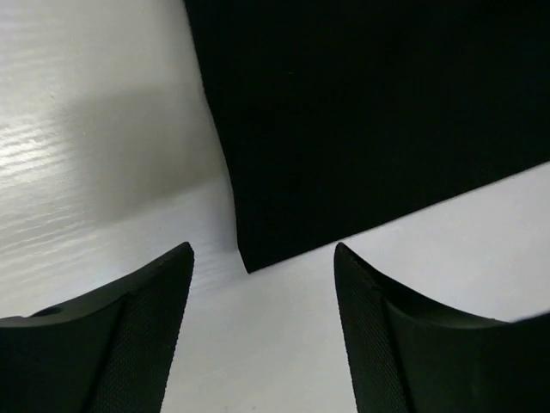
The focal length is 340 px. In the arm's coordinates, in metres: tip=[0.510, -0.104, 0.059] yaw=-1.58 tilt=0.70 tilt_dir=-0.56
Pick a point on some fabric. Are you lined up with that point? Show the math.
Fabric: pixel (362, 112)
Where the gripper would land, going straight down: (236, 221)
Offset right in the image: about 0.074 m
Offset up in the image: about 0.057 m
Image right, in the arm's axes = (cos(yaw), sin(yaw)) = (cos(-1.58), sin(-1.58)) = (-0.009, -1.000)
Image up, in the arm's axes = (-sin(yaw), cos(yaw)) = (1.000, -0.009)
Move = offset right * image right + offset up * image up = 0.074 * (-0.009, -1.000) + 0.057 * (1.000, -0.009) = (0.056, -0.075) m
Goal = tip + move = (0.510, -0.104) + (0.056, -0.075) = (0.566, -0.179) m
Distance to move = sqrt(0.056^2 + (-0.075)^2) = 0.094 m
Lined up (within 0.02 m)? 0.094 >= 0.02, so no
